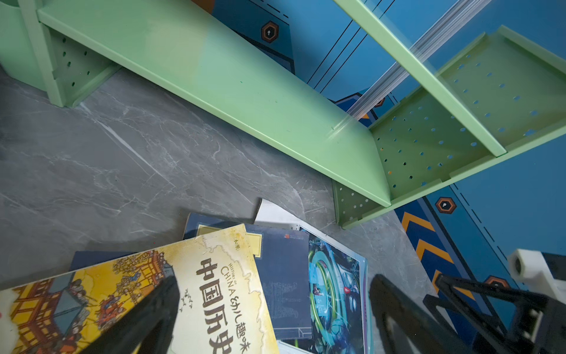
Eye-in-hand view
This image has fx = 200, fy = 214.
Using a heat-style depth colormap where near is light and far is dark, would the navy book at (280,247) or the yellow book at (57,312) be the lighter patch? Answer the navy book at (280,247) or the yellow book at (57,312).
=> The yellow book.
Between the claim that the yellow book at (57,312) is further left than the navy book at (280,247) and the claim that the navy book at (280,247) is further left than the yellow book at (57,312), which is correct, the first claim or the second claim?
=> The first claim.
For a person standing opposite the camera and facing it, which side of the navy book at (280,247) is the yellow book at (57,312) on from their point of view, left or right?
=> Right.
